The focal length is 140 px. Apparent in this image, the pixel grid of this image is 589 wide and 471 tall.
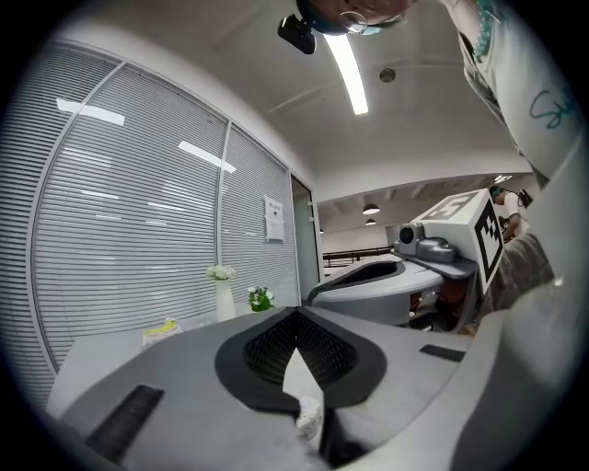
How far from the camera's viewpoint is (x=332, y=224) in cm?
523.0

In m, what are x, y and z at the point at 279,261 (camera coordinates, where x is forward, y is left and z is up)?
(1.568, 0.190, -0.303)

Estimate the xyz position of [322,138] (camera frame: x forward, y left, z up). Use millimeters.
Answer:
(2790, -620, 2255)

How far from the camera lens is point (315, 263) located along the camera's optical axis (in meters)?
2.691

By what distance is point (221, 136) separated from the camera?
1.013 metres

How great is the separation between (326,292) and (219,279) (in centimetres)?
63.0

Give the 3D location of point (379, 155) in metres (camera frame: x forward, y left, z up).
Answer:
(2.384, -1.745, 1.682)

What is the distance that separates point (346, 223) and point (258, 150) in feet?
14.249

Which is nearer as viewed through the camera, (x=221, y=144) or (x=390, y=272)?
(x=390, y=272)

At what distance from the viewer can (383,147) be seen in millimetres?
2343

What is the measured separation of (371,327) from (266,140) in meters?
2.093

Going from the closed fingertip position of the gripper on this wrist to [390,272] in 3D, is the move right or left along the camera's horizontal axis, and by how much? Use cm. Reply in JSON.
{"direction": "right", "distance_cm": 9.1}

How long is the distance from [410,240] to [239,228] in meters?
1.178

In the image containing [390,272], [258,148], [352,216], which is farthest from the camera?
[352,216]

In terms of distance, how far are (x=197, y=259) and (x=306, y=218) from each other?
7.532ft

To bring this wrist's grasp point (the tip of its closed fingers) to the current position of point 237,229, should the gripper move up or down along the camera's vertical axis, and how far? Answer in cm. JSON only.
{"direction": "up", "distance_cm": 10.4}

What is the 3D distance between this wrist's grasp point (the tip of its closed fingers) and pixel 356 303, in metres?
0.041

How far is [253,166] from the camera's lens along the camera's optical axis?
1374mm

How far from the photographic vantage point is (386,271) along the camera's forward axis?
12.9cm

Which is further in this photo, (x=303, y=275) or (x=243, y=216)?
(x=303, y=275)

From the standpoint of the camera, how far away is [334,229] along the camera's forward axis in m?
5.184

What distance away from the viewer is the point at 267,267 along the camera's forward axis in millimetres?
1377

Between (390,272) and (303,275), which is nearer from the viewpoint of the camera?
(390,272)

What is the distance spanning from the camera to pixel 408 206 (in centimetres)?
416.3

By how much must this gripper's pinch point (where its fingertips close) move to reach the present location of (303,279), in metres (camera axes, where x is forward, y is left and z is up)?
(2.559, -0.140, -0.816)

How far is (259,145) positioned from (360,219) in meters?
4.496

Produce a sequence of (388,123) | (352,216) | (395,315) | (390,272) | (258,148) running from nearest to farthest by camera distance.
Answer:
(395,315)
(390,272)
(258,148)
(388,123)
(352,216)
